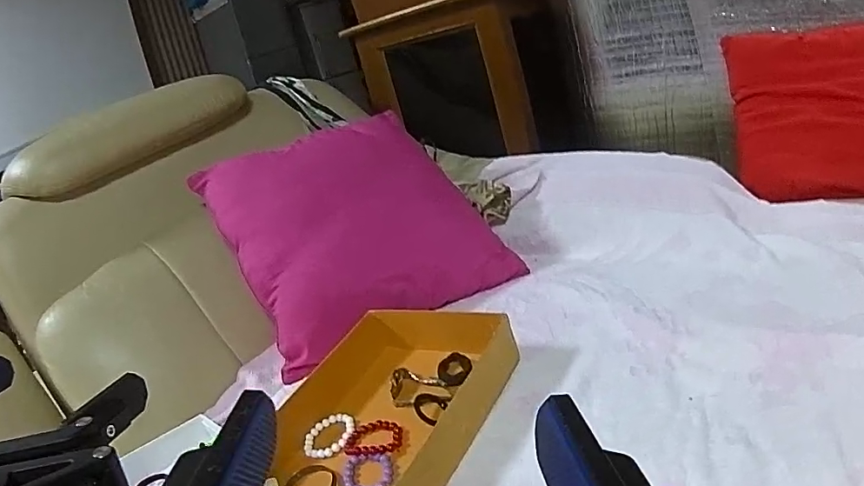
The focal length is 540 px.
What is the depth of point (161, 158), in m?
0.860
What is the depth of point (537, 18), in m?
1.147
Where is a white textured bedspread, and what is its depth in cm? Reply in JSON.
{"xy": [805, 370], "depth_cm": 39.9}
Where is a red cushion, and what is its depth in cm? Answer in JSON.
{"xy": [819, 108], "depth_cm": 76.0}
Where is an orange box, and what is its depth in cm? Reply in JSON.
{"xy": [350, 382], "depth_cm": 62.8}
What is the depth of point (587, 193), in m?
0.848
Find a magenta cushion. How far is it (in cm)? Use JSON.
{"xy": [341, 225], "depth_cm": 72.3}
